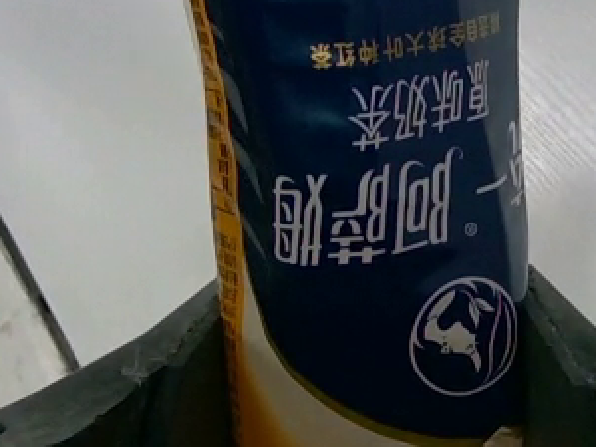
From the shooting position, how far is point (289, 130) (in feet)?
0.32

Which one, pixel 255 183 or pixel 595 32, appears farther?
pixel 595 32

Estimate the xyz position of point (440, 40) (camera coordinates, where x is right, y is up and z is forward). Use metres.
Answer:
(0.017, 0.022, 0.094)

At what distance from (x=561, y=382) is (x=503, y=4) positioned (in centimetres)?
4.8

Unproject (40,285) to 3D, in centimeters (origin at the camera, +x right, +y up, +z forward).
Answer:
(-12.6, -3.0, 41.5)

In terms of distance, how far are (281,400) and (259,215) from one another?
23 millimetres

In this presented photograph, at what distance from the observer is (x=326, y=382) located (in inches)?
4.19

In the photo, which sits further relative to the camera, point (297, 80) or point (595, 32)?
point (595, 32)

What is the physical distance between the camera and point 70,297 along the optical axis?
1.334ft

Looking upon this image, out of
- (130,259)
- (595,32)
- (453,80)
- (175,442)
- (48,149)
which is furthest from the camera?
(48,149)

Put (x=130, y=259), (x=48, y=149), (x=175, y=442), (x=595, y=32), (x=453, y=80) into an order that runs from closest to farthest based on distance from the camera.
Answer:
(x=175, y=442), (x=453, y=80), (x=595, y=32), (x=130, y=259), (x=48, y=149)

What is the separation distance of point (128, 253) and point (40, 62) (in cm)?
12.7

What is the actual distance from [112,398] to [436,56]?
5.3cm

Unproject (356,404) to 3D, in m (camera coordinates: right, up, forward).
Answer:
(0.008, -0.024, 0.107)

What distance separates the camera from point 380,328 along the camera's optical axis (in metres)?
0.10

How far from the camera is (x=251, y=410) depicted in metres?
0.09

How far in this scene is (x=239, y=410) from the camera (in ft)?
0.28

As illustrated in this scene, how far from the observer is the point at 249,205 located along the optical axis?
0.336ft

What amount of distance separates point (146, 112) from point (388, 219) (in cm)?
33.0

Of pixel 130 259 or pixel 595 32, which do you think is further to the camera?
pixel 130 259

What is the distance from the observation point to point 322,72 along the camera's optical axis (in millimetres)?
93

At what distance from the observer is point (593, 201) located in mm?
315

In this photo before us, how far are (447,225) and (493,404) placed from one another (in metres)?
0.03
